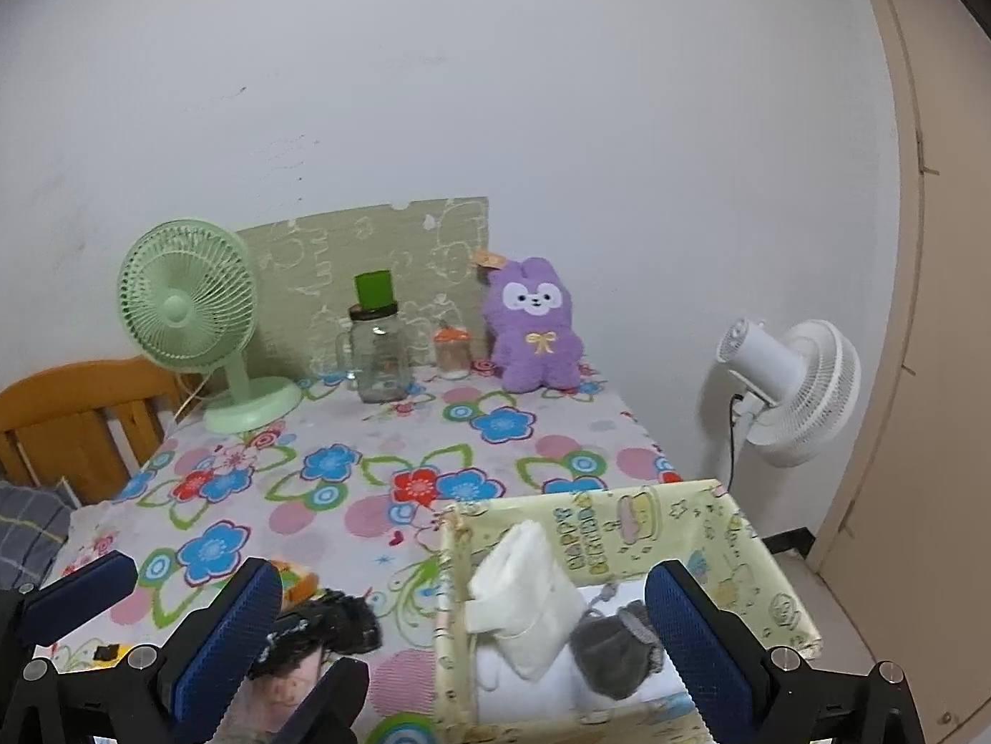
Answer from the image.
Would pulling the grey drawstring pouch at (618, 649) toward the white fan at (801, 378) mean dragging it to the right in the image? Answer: Yes
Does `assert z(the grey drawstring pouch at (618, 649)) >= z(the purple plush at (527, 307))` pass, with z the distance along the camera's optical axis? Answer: No
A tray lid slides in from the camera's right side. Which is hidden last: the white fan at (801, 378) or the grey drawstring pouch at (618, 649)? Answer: The grey drawstring pouch
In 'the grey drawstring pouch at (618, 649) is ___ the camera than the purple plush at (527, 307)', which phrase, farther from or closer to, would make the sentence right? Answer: Closer to
